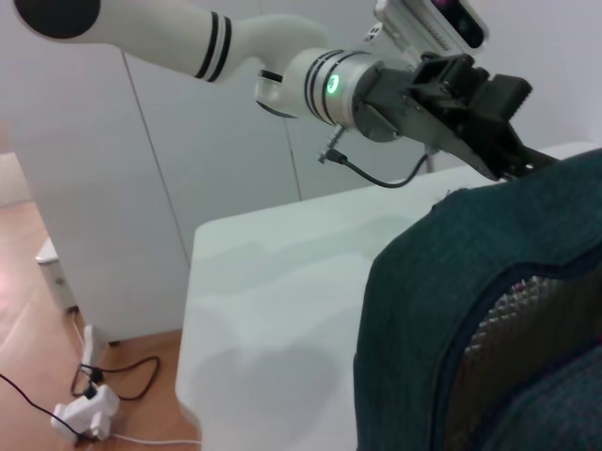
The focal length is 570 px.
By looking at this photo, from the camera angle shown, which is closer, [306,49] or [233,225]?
[306,49]

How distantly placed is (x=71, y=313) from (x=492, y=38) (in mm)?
1834

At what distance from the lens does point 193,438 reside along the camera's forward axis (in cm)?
148.4

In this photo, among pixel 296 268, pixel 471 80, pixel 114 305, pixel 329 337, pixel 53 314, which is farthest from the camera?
pixel 53 314

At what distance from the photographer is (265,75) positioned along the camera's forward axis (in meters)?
0.57

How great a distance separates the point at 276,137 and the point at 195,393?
1065 mm

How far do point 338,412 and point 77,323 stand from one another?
1.92 metres

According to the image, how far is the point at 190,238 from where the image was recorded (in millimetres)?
1617

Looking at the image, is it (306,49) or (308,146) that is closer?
(306,49)

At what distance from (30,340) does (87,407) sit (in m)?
0.68

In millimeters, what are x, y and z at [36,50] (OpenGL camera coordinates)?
(-647, 425, -1373)

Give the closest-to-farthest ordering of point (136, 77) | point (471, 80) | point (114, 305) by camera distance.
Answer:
1. point (471, 80)
2. point (136, 77)
3. point (114, 305)

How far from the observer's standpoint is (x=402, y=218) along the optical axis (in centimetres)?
71.7

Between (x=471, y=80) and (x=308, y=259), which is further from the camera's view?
(x=308, y=259)

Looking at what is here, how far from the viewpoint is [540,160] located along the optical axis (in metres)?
0.40

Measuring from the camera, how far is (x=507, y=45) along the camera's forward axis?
93.5 cm

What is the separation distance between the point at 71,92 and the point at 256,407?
121.8cm

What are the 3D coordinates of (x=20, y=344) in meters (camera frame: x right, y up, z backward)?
(-1.022, -0.415, -2.046)

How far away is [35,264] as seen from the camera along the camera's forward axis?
2672 millimetres

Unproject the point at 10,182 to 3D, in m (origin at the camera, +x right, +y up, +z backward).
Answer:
(-1.904, 0.290, -3.693)

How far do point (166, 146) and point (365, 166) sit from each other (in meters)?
0.52

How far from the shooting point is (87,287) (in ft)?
5.63

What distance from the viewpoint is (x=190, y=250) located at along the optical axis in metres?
1.64
